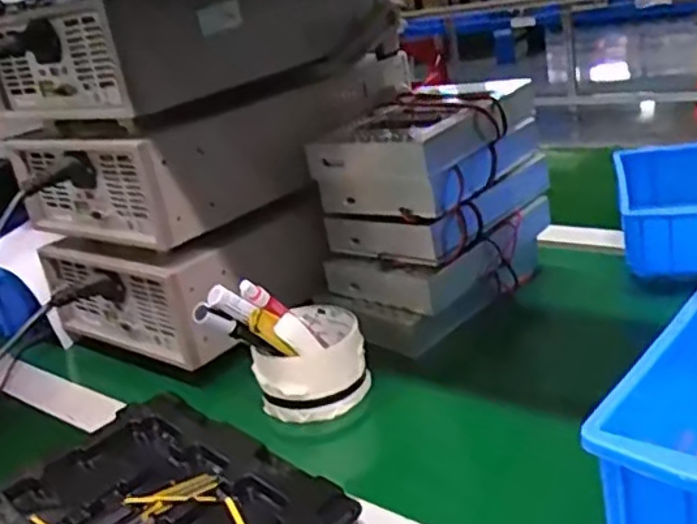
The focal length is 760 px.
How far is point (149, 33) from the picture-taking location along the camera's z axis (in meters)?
0.557

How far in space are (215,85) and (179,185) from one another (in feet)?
0.306

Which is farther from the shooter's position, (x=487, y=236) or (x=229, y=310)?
(x=487, y=236)

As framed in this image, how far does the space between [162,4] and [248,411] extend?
1.022 feet

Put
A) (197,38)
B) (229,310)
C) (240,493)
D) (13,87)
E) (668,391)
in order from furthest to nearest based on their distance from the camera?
(13,87), (197,38), (229,310), (240,493), (668,391)

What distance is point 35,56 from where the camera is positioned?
0.590 meters

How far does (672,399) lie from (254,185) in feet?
1.336

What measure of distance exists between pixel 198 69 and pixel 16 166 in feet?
0.692

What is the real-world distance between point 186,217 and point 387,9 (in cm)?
30.5

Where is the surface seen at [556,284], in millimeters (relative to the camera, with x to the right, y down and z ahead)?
(203, 22, 746)

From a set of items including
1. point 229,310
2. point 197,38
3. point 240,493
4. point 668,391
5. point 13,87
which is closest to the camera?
point 668,391

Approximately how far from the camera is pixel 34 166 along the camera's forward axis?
68.6 centimetres

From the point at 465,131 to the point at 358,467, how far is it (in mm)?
283

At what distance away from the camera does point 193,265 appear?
0.614m

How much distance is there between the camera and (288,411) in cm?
57.0

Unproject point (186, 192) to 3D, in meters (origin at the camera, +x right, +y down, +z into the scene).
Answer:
(-0.127, -0.055, 0.598)

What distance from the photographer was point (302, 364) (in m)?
0.548

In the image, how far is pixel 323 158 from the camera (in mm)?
630

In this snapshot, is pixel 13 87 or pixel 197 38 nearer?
pixel 197 38

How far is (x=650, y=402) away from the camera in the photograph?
34.3 centimetres

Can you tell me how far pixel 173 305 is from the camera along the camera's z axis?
605mm

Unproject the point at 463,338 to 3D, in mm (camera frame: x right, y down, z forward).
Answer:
(99, 66, 664)

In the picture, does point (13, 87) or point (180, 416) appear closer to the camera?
point (180, 416)
